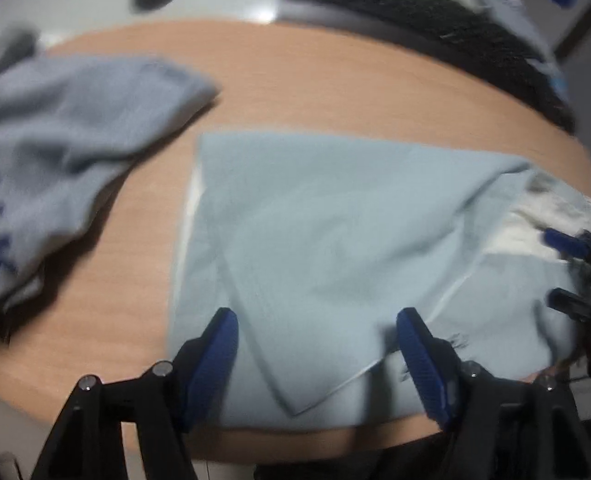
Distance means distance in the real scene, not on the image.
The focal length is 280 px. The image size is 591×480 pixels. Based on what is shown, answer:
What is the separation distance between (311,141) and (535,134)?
0.356 m

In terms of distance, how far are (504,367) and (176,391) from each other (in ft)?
0.655

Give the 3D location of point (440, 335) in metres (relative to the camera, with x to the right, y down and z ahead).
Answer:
(0.084, 0.056, 0.142)

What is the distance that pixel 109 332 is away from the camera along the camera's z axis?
0.397 feet

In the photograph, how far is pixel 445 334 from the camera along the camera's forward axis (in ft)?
0.467

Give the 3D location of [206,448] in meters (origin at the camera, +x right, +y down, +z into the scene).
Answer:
(-0.048, 0.106, 0.110)

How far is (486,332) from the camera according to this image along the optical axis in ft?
0.489

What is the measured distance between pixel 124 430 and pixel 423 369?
5.82 inches

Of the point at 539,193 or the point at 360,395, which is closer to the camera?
the point at 360,395

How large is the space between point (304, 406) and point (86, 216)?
0.146 meters

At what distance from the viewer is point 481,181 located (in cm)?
17.6

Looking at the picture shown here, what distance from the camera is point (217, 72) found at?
7.65 inches

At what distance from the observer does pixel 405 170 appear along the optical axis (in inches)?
6.82

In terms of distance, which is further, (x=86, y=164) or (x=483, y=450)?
(x=86, y=164)

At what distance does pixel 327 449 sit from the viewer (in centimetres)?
12.0

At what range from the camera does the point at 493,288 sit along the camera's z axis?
159mm

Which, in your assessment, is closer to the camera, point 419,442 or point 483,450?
point 483,450

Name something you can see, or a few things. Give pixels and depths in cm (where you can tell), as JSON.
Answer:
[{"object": "pale blue-grey garment", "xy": [332, 234], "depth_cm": 15.0}, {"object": "wooden table", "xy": [364, 90], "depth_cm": 21.4}, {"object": "grey sweatshirt", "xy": [55, 155]}]
